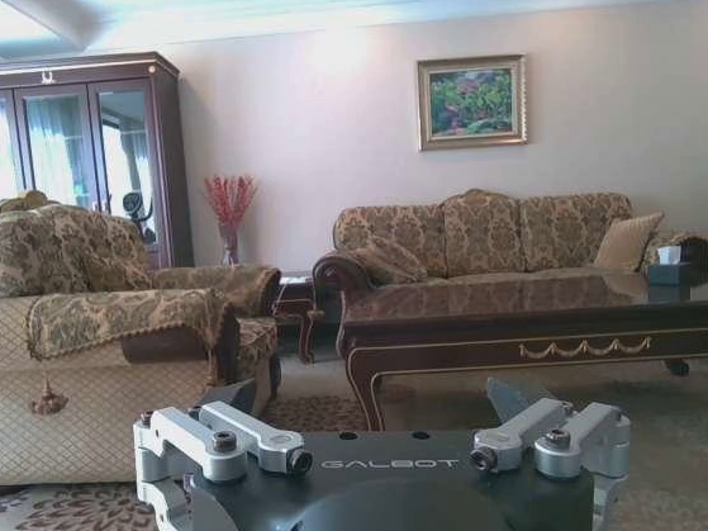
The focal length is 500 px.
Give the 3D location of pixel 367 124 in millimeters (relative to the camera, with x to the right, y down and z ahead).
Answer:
(104, -1056, 3782)

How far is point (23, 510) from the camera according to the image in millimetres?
1568

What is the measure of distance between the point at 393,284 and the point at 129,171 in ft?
6.639

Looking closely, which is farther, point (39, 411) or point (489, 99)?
point (489, 99)

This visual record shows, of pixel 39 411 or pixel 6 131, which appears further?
pixel 6 131

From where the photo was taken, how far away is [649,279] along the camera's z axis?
2.135 metres

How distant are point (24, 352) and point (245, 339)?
2.324 ft

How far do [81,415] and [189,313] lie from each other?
55.2 centimetres

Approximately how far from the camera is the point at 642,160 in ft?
12.261

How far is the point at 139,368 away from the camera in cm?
156.5

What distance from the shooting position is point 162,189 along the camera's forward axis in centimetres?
342.8

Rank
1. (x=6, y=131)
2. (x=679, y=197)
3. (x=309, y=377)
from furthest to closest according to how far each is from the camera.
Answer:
1. (x=679, y=197)
2. (x=6, y=131)
3. (x=309, y=377)

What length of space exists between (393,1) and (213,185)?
6.205 feet

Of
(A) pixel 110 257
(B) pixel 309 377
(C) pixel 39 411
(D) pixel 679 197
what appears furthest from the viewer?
(D) pixel 679 197

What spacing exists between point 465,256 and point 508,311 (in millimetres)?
1773

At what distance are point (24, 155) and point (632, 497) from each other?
396.3cm

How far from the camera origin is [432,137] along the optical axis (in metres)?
3.769

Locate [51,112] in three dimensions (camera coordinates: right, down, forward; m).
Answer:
(-2.111, -1.069, 3.452)

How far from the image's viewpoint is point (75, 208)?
2.007m

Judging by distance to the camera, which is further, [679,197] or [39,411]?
[679,197]

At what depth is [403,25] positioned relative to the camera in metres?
3.718

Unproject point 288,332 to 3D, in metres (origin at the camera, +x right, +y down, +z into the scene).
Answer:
(-0.490, 0.502, 3.711)

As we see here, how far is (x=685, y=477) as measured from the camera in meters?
1.549
